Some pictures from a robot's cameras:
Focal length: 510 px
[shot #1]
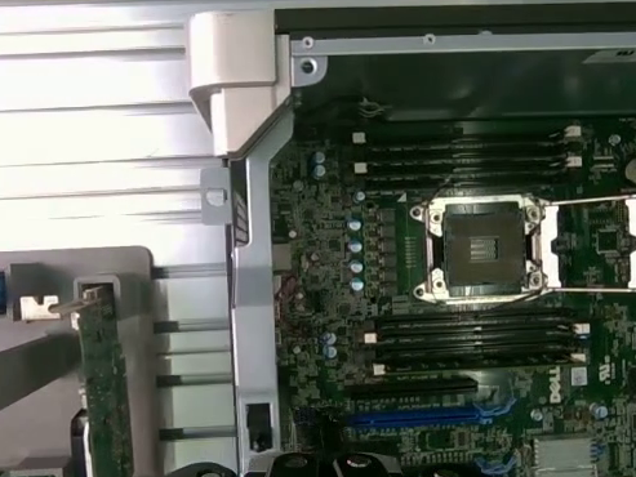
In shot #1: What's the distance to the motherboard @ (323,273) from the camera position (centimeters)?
35.4 centimetres

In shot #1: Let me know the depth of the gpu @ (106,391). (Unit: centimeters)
30.0 centimetres

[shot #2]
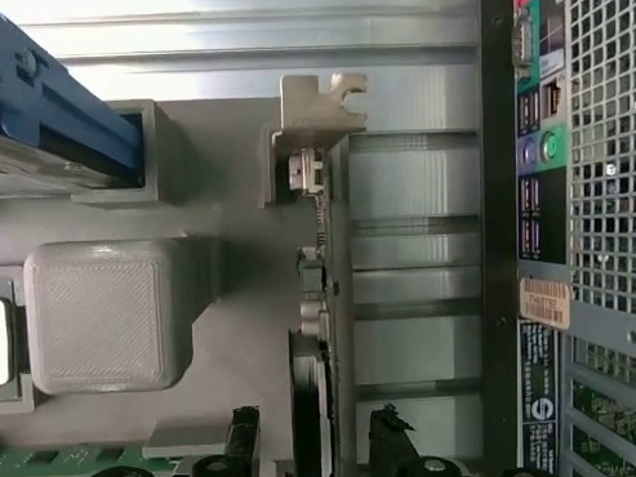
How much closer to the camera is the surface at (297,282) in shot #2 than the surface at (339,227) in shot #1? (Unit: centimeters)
12.0 centimetres

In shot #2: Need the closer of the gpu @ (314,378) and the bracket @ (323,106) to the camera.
The bracket

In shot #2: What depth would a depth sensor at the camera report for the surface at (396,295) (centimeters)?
24.5 centimetres

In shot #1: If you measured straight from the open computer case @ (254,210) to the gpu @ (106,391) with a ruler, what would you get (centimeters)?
16.8 centimetres

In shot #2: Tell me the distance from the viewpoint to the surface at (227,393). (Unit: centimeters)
23.3 centimetres

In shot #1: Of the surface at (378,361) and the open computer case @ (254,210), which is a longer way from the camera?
The surface at (378,361)

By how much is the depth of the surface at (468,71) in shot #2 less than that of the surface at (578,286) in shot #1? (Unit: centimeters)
12.4 centimetres

